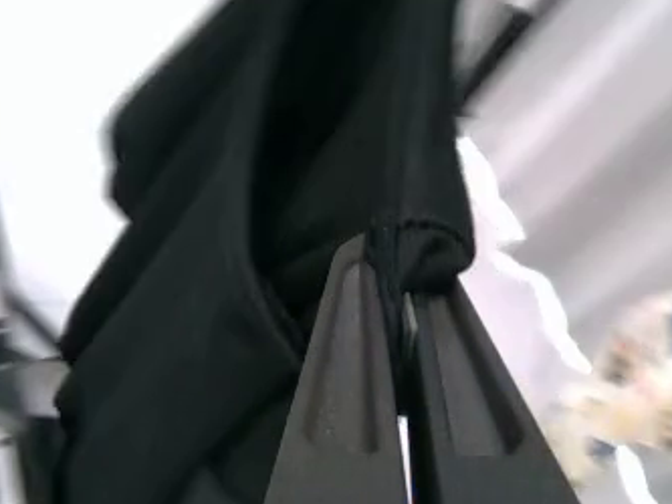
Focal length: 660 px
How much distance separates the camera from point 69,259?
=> 3.9ft
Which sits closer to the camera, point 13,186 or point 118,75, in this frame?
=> point 13,186
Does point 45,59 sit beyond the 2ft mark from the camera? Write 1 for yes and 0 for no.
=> 1
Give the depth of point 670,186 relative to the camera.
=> 4.6ft
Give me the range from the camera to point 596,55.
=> 5.2ft
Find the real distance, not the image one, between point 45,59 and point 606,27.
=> 4.2ft
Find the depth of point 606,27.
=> 5.0ft
